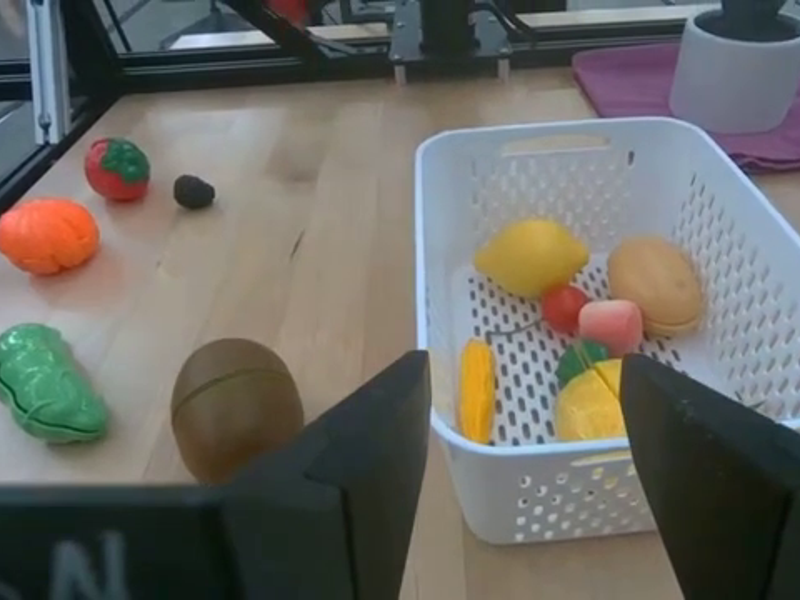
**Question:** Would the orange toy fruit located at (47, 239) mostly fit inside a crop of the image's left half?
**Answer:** Yes.

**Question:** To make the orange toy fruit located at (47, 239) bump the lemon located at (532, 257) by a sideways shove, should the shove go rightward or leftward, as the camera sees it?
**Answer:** Rightward.

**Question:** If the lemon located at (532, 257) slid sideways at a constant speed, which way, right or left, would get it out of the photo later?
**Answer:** Left.

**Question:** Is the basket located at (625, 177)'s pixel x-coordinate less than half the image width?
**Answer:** No.

